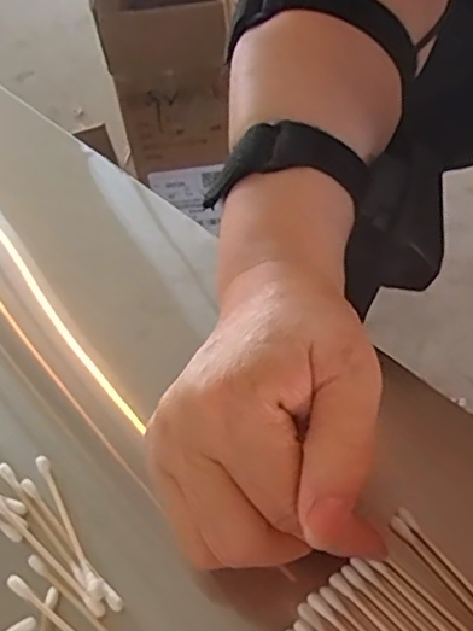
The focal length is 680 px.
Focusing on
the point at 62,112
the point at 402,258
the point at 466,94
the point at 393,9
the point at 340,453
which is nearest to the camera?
the point at 340,453

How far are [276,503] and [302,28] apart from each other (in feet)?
0.740

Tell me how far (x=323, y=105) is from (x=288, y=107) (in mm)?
17

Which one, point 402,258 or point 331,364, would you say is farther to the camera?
point 402,258

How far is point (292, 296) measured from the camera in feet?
0.819

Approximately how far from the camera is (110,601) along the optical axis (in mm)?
251

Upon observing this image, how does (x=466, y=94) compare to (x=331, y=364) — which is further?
(x=466, y=94)

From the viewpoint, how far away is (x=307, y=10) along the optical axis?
0.329 meters

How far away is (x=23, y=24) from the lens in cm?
150.2

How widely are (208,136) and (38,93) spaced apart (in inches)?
25.51

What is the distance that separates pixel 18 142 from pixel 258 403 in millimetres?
499

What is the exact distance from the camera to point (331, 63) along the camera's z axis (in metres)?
0.322

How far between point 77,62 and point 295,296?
130.4cm

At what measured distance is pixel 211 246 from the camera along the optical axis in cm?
37.0

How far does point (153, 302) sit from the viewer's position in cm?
35.3

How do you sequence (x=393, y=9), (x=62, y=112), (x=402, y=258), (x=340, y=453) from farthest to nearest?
(x=62, y=112), (x=393, y=9), (x=402, y=258), (x=340, y=453)

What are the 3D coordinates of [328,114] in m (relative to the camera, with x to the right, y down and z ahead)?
(0.043, -0.093, 0.321)

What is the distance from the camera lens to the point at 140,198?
38.2 cm

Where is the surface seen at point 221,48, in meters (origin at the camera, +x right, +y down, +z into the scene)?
(-0.016, -0.288, 0.756)

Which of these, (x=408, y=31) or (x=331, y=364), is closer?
(x=331, y=364)

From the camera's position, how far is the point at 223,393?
21.9 centimetres

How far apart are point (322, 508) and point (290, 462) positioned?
0.058 ft

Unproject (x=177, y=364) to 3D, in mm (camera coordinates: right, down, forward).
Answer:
(-29, 25, 342)
